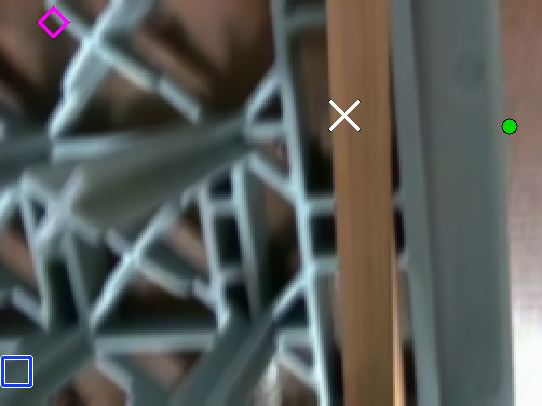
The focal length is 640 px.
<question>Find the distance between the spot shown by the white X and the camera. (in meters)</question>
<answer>0.077</answer>
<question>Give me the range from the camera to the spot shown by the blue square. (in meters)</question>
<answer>0.163</answer>
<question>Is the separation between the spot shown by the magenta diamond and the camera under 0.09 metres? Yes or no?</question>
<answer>No</answer>
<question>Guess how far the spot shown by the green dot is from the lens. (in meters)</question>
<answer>0.163</answer>
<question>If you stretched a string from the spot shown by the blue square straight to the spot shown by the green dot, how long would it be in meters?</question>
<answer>0.138</answer>
